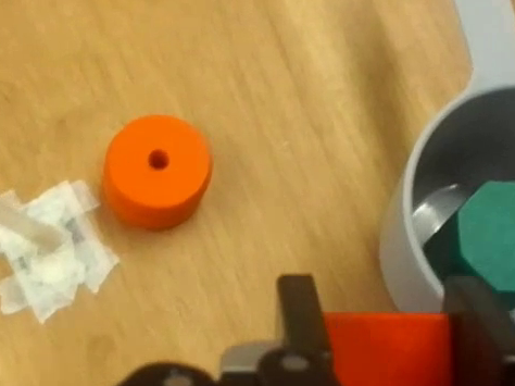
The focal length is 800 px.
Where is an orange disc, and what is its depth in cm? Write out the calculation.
Position in the image: (156, 174)
Edge pixels: (149, 228), (165, 115)
Size in pixels = √((165 - 149)² + (228 - 115)²) = 114 px
Actual size ≈ 4.0 cm
Depth = focal length · actual size / size in pixels = 800 · 4.0 / 114 = 28.1 cm
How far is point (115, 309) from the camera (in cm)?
28.1
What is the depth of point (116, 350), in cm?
27.7
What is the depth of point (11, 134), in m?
0.30
